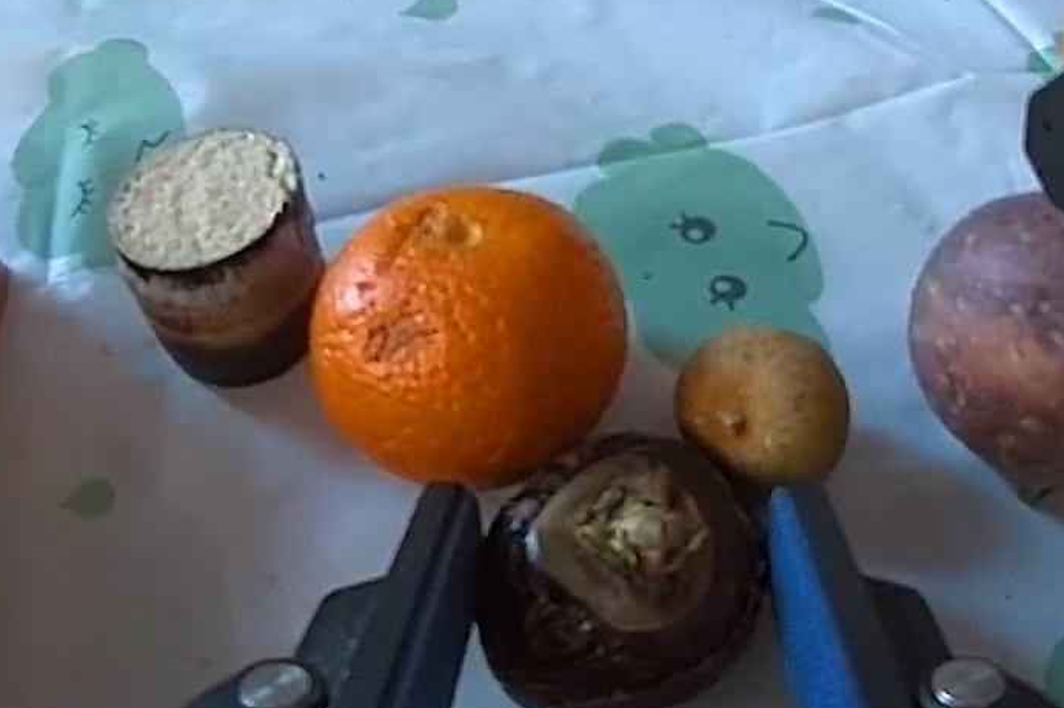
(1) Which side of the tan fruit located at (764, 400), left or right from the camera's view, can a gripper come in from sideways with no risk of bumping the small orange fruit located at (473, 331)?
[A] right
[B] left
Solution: A
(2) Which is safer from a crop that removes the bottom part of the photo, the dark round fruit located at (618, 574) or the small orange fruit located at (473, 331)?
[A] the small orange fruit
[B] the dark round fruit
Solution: A
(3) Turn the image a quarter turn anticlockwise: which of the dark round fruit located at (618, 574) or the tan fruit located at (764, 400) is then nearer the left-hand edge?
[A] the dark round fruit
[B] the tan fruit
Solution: B
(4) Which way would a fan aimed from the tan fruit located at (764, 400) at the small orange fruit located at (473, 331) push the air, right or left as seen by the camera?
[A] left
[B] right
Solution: A
